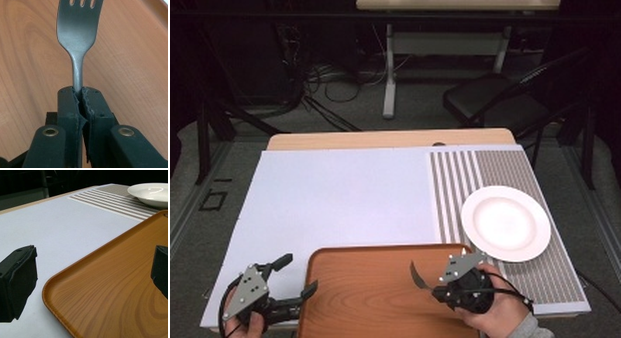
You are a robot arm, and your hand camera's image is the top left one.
When the spot at pixel <119, 27> and the metal fork @ <79, 26> are compared by distance to the camera, the closer is the metal fork @ <79, 26>.
Looking at the spot at pixel <70, 33> and the spot at pixel <75, 109>, the camera sits closer to the spot at pixel <75, 109>.
From the lens, the spot at pixel <150, 42> is about 188 mm away.
The camera's distance to the spot at pixel <99, 55> comes out to 179 mm.
The camera is separated from the spot at pixel <105, 87> by 168 mm.
The range from the camera to the spot at pixel <138, 115> is 162 mm.
